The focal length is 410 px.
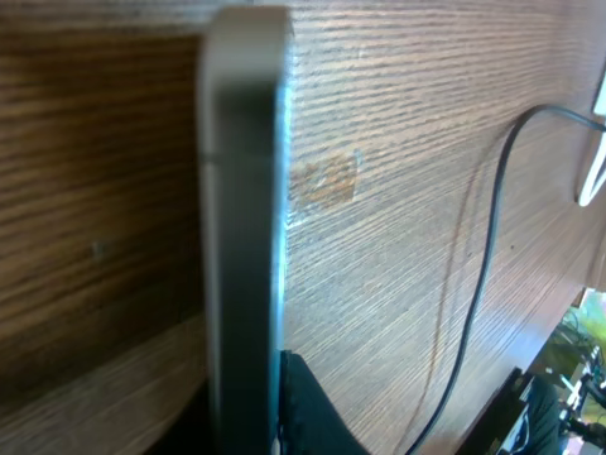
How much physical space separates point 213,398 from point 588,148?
0.46 m

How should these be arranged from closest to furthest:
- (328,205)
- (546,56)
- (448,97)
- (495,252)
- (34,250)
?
(34,250)
(328,205)
(448,97)
(546,56)
(495,252)

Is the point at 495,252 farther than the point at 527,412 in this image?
No

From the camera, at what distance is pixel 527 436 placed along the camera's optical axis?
1.674ft

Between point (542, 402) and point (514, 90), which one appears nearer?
point (514, 90)

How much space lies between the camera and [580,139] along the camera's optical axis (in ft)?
1.22

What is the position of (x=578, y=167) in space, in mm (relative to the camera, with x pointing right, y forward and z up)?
(254, 401, 56)

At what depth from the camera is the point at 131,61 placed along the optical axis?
7.5 cm

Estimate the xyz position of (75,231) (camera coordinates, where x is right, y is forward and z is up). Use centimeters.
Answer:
(-4.5, 7.7, -0.1)

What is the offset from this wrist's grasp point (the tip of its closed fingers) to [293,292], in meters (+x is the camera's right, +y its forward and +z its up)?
(0.007, 0.042, 0.012)

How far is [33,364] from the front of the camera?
7.8 centimetres

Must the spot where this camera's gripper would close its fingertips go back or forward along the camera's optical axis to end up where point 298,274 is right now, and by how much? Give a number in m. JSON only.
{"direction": "forward", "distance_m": 0.041}

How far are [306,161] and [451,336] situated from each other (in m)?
0.20

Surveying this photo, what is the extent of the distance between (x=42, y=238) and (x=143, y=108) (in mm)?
32

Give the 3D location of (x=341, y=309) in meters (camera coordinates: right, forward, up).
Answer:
(0.015, 0.163, -0.032)

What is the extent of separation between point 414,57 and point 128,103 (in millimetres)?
108

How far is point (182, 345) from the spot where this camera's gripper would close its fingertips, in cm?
2.5

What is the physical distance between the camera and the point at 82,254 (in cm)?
7.9

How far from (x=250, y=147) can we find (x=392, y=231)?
0.460 ft

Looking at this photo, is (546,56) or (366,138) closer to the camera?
(366,138)

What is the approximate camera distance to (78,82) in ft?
0.23

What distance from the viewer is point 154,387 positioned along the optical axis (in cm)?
10.3

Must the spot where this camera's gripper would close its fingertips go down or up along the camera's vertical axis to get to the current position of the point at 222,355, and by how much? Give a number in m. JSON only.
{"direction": "up", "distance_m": 0.018}

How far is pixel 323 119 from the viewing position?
0.402 feet

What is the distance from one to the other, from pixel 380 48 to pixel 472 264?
0.568ft

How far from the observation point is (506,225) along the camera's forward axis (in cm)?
29.2

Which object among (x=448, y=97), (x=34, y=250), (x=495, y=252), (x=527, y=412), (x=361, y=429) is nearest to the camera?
(x=34, y=250)
